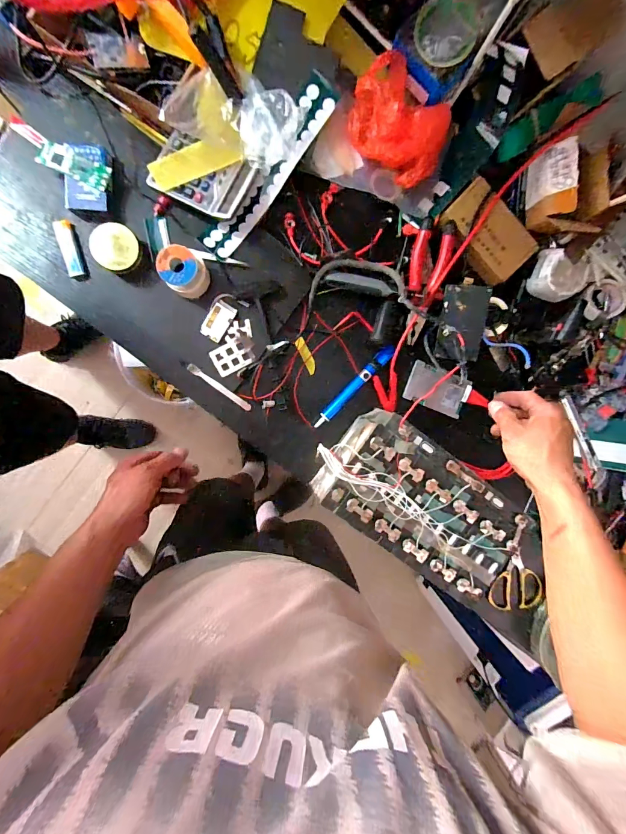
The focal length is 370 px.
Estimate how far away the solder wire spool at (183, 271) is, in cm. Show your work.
Opposite edges: (159, 251), (205, 293)
True size ≈ 9.1 cm
Apparent size = √((205 - 159)² + (293 - 251)²) = 62 px
Distance from the camera = focal length · true size / apparent size = 370 · 9.1 / 62 = 54.3 cm
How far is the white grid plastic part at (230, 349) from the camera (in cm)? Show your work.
Opposite edges: (234, 320), (234, 375)
True size ≈ 8.7 cm
Apparent size = 375 - 320 = 55 px
Distance from the camera = focal length · true size / apparent size = 370 · 8.7 / 55 = 58.5 cm
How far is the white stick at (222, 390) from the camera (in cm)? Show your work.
Opposite edges: (187, 365), (251, 410)
True size ≈ 12.9 cm
Apparent size = √((251 - 187)² + (410 - 365)²) = 78 px
Distance from the camera = focal length · true size / apparent size = 370 · 12.9 / 78 = 61.2 cm
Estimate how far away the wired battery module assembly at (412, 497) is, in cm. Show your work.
Opposite edges: (318, 445), (542, 600)
True size ≈ 45.2 cm
Apparent size = √((542 - 318)² + (600 - 445)²) = 272 px
Distance from the camera = focal length · true size / apparent size = 370 · 45.2 / 272 = 61.5 cm
